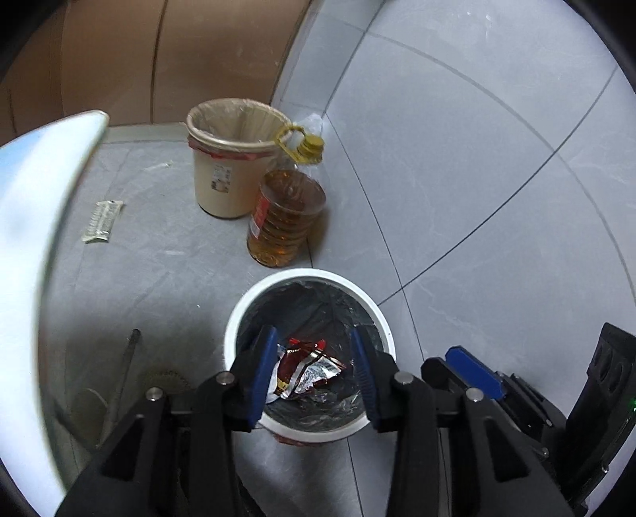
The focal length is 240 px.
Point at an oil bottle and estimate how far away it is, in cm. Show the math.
Position in the image: (292, 198)
Endpoints: (259, 188), (322, 209)
Apparent span = sqrt((322 - 259)^2 + (209 - 188)^2) = 66 px
True span ≈ 14.3 cm
Depth = focal length * true span / apparent span = 240 * 14.3 / 66 = 52.0 cm
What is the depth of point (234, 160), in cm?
48.4
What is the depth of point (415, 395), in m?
0.07
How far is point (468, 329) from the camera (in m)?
0.25
